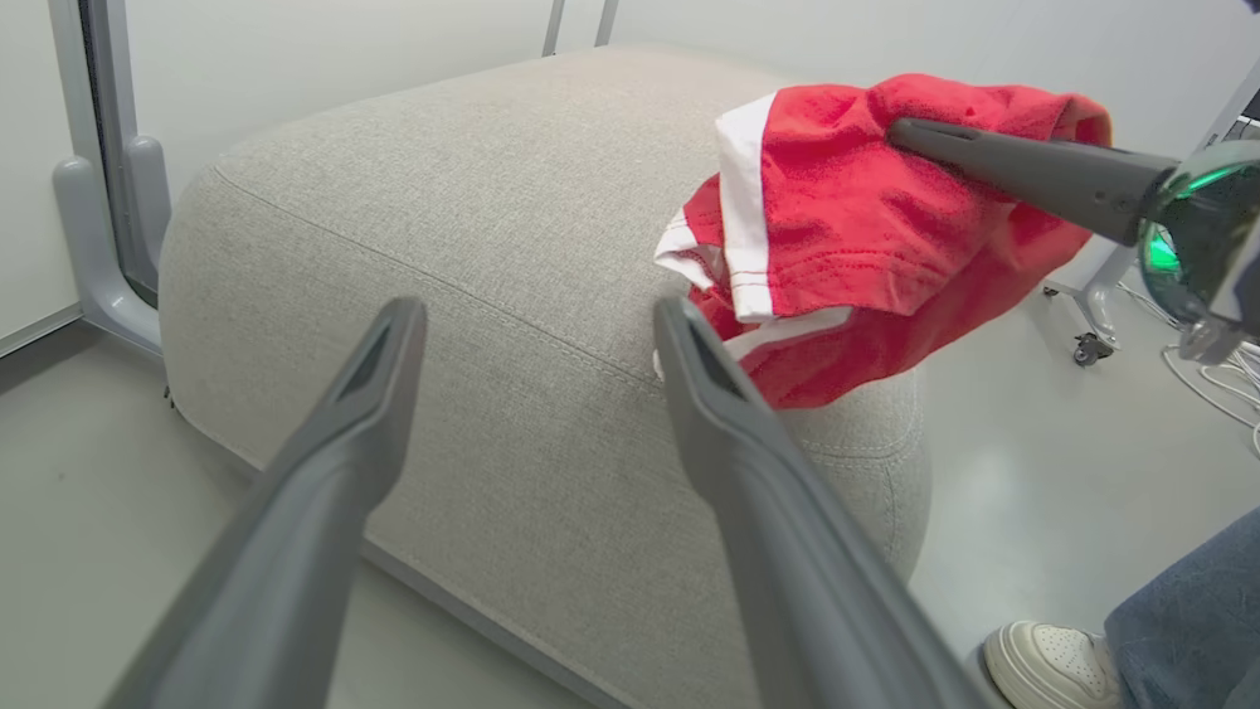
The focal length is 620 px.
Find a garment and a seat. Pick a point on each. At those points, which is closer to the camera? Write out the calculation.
Garment: pixel (852, 215), depth ≈ 20.1 cm
Seat: pixel (460, 189), depth ≈ 42.6 cm
Depths: 20.1 < 42.6
Closer: garment
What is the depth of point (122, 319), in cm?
66.1
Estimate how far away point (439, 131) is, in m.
0.505
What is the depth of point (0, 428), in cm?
59.3
